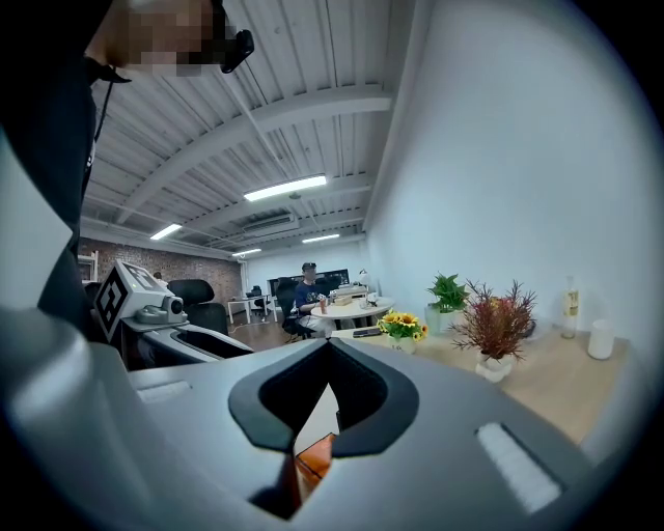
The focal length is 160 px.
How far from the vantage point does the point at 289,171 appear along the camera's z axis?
2.53 metres

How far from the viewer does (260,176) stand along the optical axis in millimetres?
2439

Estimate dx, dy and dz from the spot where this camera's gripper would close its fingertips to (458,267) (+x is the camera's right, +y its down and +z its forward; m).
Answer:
(0.977, -0.016, 0.888)

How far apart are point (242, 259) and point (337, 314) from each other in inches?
177.41

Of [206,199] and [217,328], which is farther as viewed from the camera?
[206,199]

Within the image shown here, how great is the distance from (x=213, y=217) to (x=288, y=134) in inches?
98.31

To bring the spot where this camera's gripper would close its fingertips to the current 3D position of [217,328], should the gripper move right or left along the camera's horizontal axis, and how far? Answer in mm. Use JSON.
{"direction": "left", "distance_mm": 775}

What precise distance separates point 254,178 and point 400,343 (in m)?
3.09

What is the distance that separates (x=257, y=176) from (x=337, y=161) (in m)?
1.44

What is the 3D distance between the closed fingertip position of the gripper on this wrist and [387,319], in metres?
0.61

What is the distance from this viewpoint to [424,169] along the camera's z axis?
1.19m

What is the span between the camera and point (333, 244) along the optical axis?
4731 millimetres

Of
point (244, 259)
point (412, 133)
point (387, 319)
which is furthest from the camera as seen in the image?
point (244, 259)

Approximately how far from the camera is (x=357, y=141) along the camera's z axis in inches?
79.47

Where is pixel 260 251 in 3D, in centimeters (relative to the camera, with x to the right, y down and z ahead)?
(-227.0, -35.1, 481.0)

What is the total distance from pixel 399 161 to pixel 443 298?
1760mm

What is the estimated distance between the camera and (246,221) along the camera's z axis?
3.90 meters

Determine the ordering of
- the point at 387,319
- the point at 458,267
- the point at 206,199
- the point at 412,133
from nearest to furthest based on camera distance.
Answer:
1. the point at 387,319
2. the point at 458,267
3. the point at 412,133
4. the point at 206,199

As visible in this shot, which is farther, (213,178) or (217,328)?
(213,178)

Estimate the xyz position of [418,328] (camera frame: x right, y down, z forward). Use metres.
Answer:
(0.342, 0.258, 0.534)

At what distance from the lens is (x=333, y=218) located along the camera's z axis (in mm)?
4531

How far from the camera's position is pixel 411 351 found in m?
0.55

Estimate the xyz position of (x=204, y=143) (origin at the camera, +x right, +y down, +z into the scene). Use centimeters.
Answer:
(-143.8, -135.8, 122.1)

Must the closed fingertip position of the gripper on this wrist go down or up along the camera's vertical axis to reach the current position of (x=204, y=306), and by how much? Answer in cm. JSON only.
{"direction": "down", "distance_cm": 25.8}

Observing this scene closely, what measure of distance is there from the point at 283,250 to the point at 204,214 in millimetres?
2440

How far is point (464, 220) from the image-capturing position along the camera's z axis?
2.814 feet

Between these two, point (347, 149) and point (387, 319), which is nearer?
point (387, 319)
